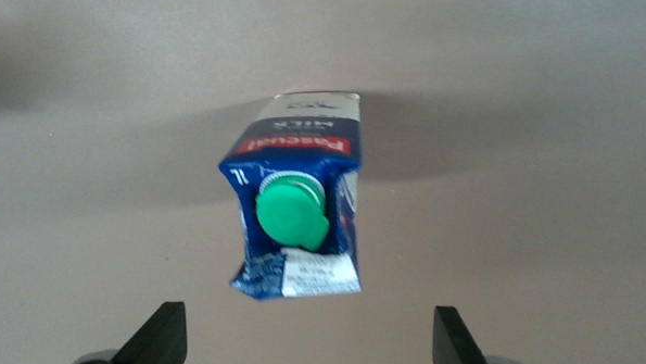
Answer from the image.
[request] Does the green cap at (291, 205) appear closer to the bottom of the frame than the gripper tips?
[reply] no
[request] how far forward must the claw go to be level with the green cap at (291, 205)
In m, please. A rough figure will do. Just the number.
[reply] 0.03
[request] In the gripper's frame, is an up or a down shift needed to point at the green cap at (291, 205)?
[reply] up
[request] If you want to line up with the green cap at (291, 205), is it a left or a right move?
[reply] left
